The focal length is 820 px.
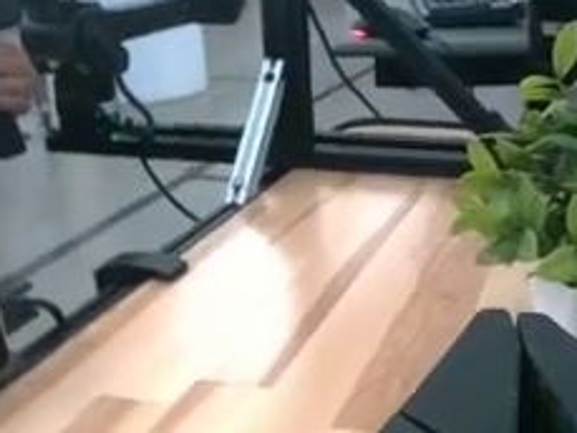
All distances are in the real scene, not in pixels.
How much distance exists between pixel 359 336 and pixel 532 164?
160mm

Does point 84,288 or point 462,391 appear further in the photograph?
point 84,288

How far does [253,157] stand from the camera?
0.756m

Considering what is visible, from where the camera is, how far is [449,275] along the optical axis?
1.877 feet

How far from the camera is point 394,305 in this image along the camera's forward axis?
0.537 m

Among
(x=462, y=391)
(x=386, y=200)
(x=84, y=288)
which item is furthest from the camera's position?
(x=386, y=200)

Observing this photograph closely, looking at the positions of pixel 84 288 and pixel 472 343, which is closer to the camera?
pixel 472 343

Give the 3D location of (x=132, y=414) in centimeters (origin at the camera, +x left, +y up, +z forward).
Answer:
(7.8, -10.2, 44.5)

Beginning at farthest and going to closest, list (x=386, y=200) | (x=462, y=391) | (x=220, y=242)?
(x=386, y=200)
(x=220, y=242)
(x=462, y=391)

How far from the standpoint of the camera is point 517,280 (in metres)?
0.555

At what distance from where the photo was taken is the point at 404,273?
1.911ft

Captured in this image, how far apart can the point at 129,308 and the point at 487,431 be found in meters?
0.510

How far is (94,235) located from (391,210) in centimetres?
204.9

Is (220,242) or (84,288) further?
(220,242)

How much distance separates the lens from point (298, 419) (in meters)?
0.427

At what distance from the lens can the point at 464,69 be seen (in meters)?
1.084

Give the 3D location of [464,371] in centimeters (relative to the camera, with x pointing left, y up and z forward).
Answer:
(-1.8, -1.6, 8.3)

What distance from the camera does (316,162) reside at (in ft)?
2.711

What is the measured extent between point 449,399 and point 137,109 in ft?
2.922

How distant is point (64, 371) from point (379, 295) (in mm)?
197

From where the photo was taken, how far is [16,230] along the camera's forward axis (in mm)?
2734

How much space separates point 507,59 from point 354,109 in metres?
0.295

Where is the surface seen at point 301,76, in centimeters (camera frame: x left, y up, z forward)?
(-1.5, 13.5, 80.3)
